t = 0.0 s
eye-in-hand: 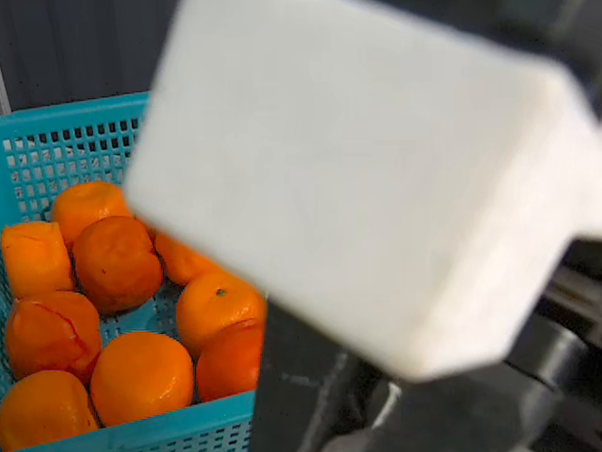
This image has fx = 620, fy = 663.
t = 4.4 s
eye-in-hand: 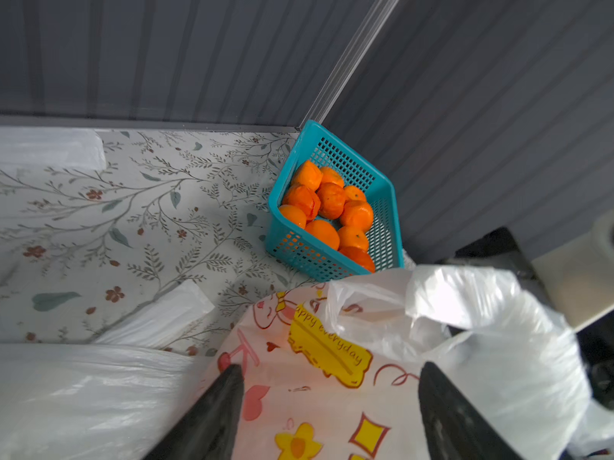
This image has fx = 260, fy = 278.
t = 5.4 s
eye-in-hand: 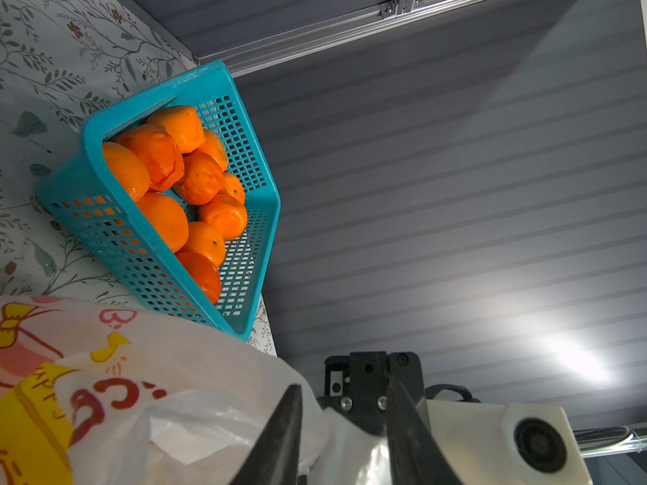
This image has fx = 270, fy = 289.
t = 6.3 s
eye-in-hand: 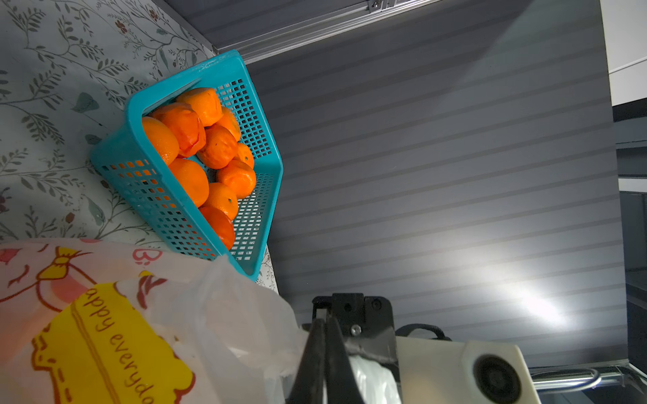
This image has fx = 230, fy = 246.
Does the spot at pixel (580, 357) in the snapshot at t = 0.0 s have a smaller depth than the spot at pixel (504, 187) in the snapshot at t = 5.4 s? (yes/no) yes
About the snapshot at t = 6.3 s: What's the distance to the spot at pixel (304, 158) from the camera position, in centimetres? 65.3 cm
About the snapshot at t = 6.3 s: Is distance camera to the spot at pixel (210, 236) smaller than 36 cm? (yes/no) yes
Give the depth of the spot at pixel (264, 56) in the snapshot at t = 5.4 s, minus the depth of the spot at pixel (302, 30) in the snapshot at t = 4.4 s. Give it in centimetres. 8.2 cm
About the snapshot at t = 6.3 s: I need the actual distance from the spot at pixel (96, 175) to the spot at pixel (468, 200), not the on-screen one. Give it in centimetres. 74.1 cm
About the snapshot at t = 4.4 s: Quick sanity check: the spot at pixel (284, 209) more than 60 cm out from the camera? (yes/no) no
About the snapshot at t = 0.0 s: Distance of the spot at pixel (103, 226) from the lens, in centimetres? 48.8 cm
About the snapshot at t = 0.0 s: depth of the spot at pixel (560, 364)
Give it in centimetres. 10.6 cm
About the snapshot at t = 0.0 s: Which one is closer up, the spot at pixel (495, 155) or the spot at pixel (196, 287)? the spot at pixel (495, 155)
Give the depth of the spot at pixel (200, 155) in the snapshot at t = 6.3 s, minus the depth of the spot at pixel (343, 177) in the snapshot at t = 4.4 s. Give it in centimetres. -25.6 cm
